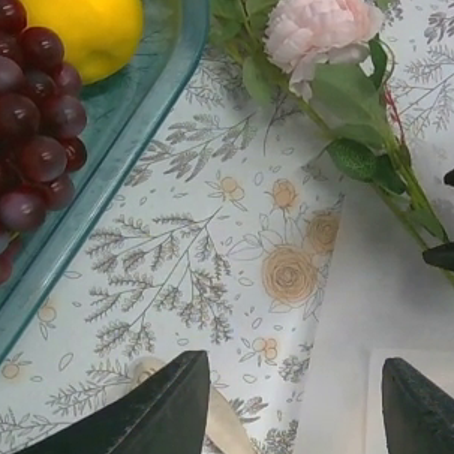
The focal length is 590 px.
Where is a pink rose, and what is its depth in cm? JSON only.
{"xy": [321, 24], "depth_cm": 33.8}
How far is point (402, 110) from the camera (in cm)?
44.5
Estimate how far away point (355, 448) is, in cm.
39.8
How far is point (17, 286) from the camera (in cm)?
26.0
